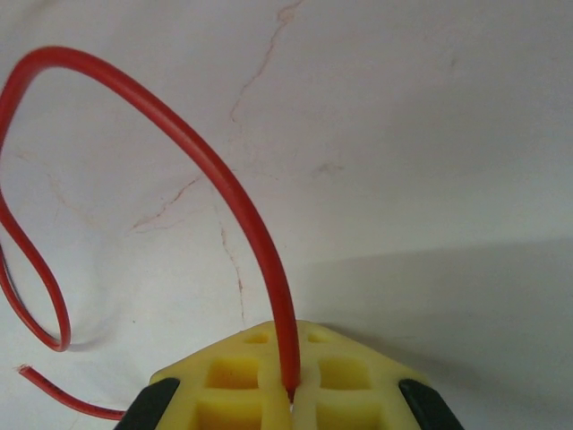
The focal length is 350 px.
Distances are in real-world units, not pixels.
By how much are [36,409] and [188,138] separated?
0.615 feet

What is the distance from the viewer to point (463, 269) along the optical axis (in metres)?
0.082

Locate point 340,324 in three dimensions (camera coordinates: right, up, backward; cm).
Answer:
(1.5, -3.0, -9.7)

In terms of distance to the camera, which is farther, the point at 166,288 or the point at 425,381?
the point at 166,288

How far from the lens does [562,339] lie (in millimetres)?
76

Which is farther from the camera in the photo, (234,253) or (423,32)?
(234,253)

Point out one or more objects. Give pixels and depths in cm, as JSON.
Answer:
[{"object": "white tabletop", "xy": [403, 134], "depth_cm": 8.1}]

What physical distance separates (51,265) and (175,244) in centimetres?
6.8

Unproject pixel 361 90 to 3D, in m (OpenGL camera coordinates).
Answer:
(0.018, 0.029, -0.083)

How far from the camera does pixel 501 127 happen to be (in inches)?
2.90

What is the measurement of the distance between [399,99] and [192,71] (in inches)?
2.30

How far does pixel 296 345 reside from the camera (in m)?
0.065

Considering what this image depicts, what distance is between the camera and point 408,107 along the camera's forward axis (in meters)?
0.080

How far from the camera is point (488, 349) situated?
8.3 centimetres

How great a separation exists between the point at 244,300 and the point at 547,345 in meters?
0.077

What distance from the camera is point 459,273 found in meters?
0.082

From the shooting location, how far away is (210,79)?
98 mm

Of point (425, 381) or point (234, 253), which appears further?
point (234, 253)
